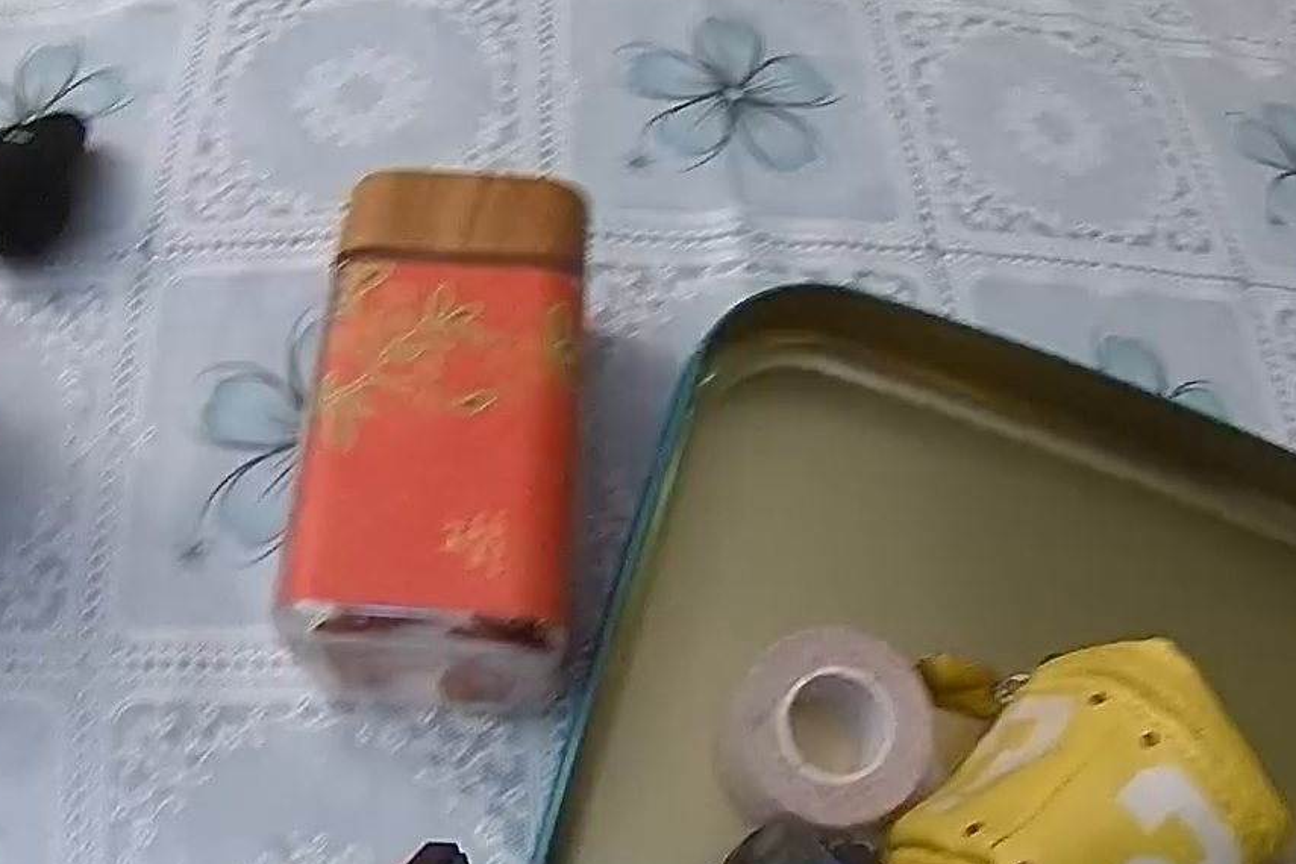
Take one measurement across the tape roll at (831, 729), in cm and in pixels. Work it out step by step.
Actual span ≈ 5.2 cm
Edge pixels: (723, 727), (937, 727)
Span in pixels = 937 - 723 = 214 px
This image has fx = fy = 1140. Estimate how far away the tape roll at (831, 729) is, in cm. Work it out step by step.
Depth = focal length * actual span / span in pixels = 1140 * 5.2 / 214 = 27.7 cm
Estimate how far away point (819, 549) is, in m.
0.301
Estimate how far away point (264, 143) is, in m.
0.333
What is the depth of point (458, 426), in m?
0.236
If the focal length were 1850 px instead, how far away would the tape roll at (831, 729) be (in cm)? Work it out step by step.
Depth = focal length * actual span / span in pixels = 1850 * 5.2 / 214 = 45.0 cm
